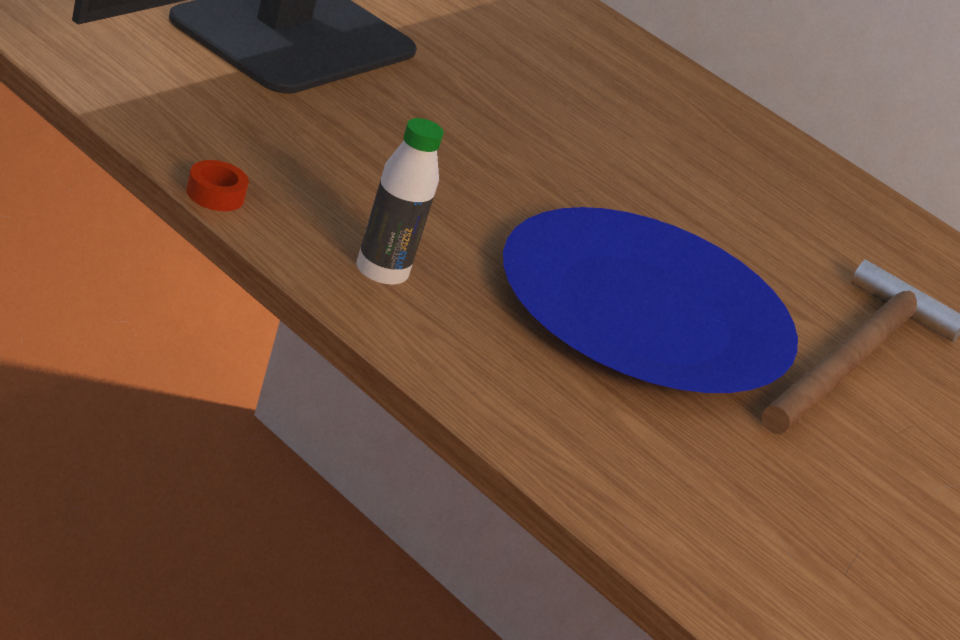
Distance (the surface at (533, 211), the hammer at (862, 342)) (feet):
1.1
the plate at (650, 300) observed depth (feet):
5.1
depth reading for the bottle at (402, 205) (feet):
4.6
distance camera to the surface at (533, 211) (feet):
5.3
the bottle at (402, 205) to the surface at (319, 158) dist (feet):
0.7
farther one between the surface at (513, 192) and the surface at (354, 331):
surface at (513, 192)
depth of the hammer at (862, 342) (feet):
5.1
camera range to the surface at (288, 77) (feet):
5.5
